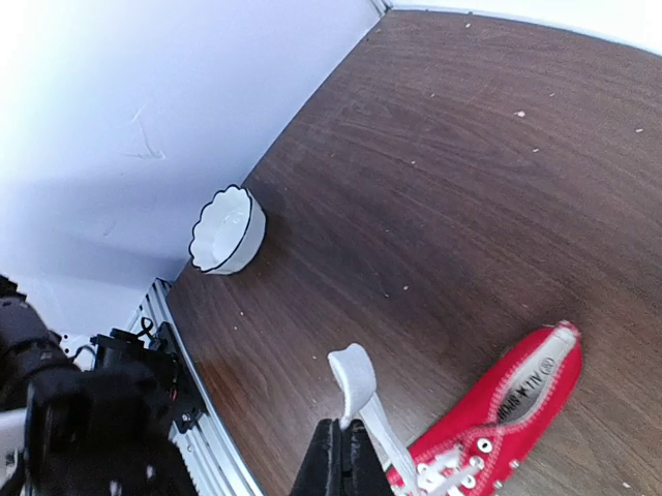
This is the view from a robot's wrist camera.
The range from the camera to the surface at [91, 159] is 46.5 centimeters.
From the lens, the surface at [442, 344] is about 30.3 centimeters away.
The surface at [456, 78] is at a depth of 41.5 centimeters.
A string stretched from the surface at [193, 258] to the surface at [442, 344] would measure 38.1 centimeters.
